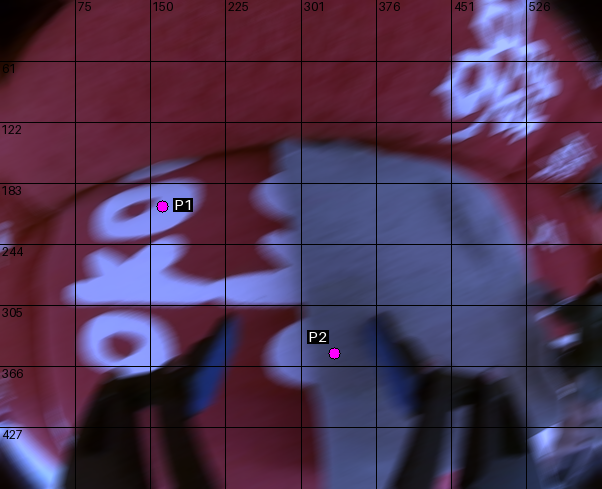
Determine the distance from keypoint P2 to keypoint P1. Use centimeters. 19.9 cm or so.
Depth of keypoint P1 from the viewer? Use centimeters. I'd say 19.1 cm.
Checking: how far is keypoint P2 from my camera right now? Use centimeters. Roughly 13.2 cm.
